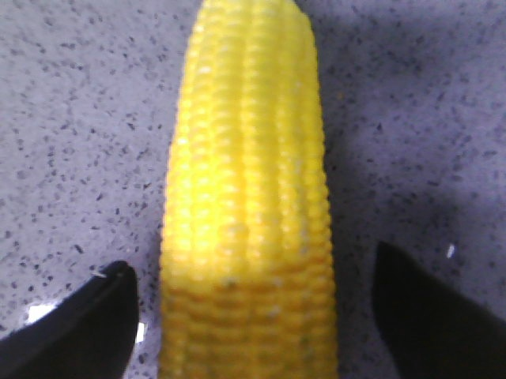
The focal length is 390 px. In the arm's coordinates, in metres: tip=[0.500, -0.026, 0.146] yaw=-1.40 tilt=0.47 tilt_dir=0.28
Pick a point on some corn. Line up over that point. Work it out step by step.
Corn: pixel (248, 287)
Where the gripper would land: (260, 287)
Offset right in the image ≈ -0.001 m
Offset up in the image ≈ 0.003 m
Image right, in the arm's axes = (cos(yaw), sin(yaw)) = (cos(-1.40), sin(-1.40)) = (0.170, -0.985)
Image up, in the arm's axes = (-sin(yaw), cos(yaw)) = (0.985, 0.170)
Move = offset right · image right + offset up · image up = -0.001 · (0.170, -0.985) + 0.003 · (0.985, 0.170) = (0.003, 0.001) m
Target = tip + move = (0.500, -0.026) + (0.003, 0.001) = (0.503, -0.025) m
Length of the move = √(0.003² + 0.001²) = 0.003 m
Already lined up (within 0.02 m)? 0.003 < 0.02, so yes
